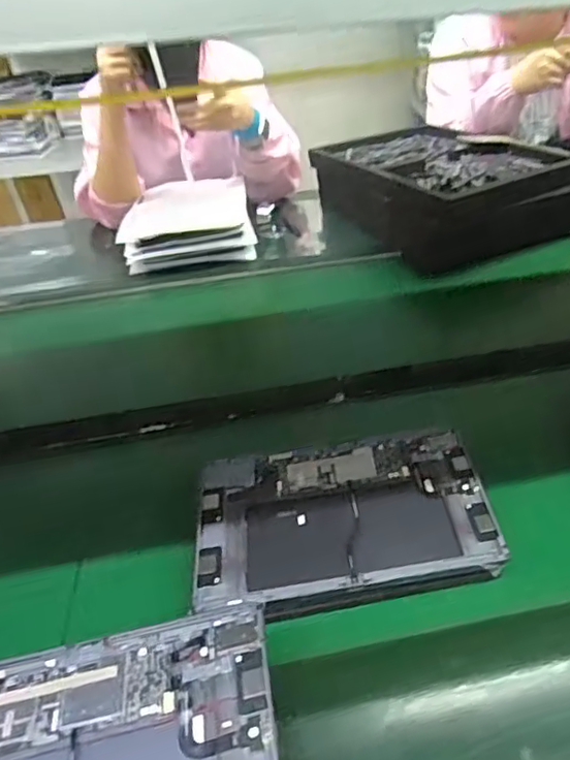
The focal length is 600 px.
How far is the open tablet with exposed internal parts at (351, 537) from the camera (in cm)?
53.4
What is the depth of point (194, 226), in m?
1.035
